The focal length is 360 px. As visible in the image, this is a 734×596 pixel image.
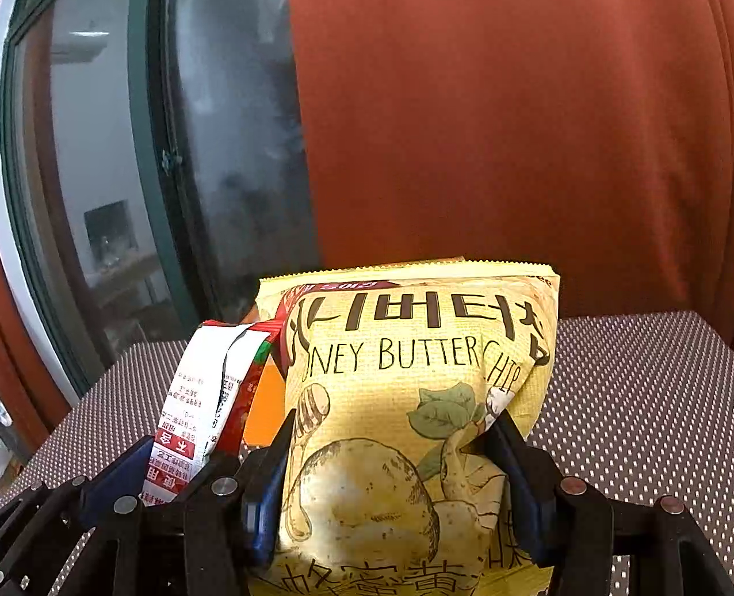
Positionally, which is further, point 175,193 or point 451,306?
point 175,193

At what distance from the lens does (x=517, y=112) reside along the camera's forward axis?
0.385 metres

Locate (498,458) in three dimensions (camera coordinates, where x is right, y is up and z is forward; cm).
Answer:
(3.6, -4.5, 8.8)

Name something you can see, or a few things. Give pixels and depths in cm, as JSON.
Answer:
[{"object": "honey butter chip bag", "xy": [401, 421], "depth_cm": 8.5}]

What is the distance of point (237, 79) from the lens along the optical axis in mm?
592

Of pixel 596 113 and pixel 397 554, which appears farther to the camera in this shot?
pixel 596 113

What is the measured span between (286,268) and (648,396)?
27.73 inches

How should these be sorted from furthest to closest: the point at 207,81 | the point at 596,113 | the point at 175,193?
the point at 175,193 → the point at 207,81 → the point at 596,113

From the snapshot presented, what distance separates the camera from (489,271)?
13.0 centimetres

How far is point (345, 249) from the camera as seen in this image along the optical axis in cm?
51.3

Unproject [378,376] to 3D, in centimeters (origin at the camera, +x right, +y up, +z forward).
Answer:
(0.3, -2.1, 9.3)

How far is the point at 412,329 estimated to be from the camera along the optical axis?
10.3 cm

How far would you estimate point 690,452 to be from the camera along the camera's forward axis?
0.223 meters

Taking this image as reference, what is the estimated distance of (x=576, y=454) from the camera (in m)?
0.276

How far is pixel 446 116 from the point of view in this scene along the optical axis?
405mm

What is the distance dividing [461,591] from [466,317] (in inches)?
3.16

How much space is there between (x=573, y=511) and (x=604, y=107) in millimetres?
504

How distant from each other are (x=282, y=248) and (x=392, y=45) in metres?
0.480
